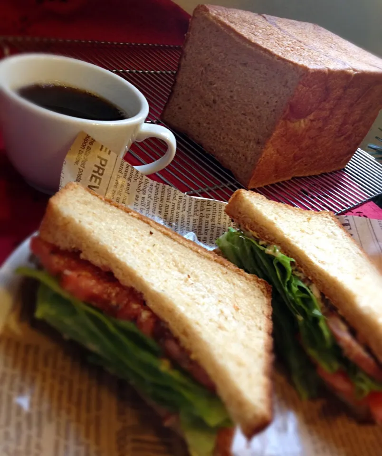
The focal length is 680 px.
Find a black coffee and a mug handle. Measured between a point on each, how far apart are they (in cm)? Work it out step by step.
Black coffee: pixel (72, 102), depth ≈ 44.2 cm
Mug handle: pixel (160, 135), depth ≈ 47.1 cm
Gap in the image plane ≈ 5.8 cm
Depth gap = 47.1 - 44.2 = 2.9 cm
Total distance = sqrt(gap in the image plane^2 + depth gap^2) = sqrt(5.8^2 + 2.9^2) = 6.5 cm
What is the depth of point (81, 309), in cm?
35.0
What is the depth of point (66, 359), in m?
0.334
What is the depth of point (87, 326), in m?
0.347
